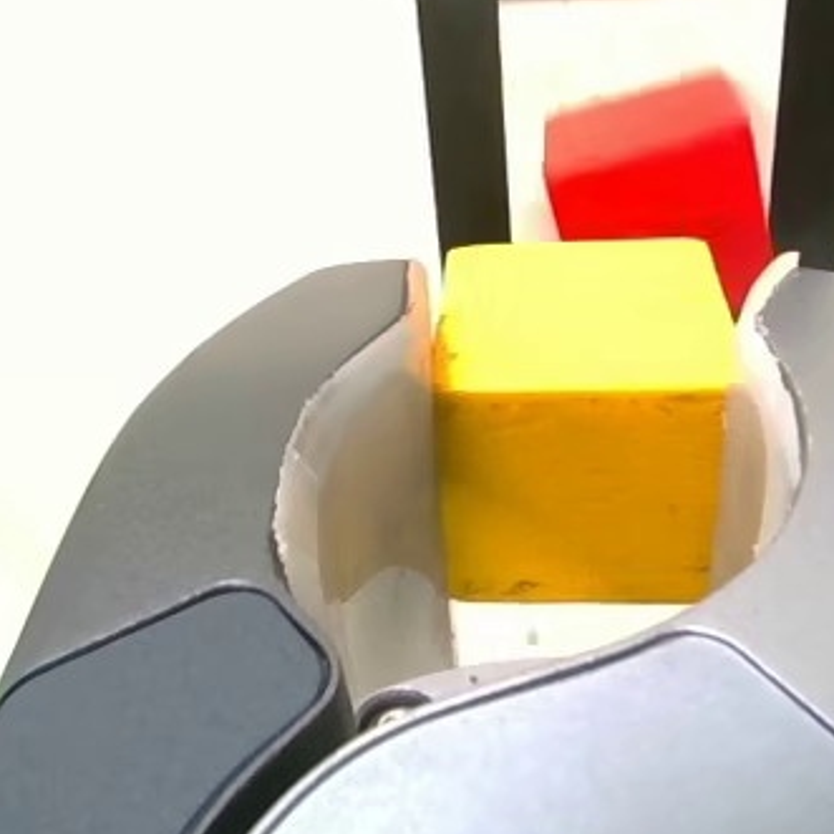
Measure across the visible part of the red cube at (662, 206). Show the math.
Real size ≈ 3.9 cm
Opposite edges: (561, 229), (758, 186)
Size in the image = √((758 - 561)² + (229 - 186)²) = 202 px
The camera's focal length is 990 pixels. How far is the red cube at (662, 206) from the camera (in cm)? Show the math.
Distance from the camera = focal length · real size / size in the image = 990 · 3.9 / 202 = 19.1 cm
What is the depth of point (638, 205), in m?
0.20
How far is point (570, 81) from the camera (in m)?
0.22
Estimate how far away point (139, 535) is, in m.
0.08
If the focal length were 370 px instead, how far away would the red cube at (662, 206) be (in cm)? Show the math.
Distance from the camera = focal length · real size / size in the image = 370 · 3.9 / 202 = 7.1 cm
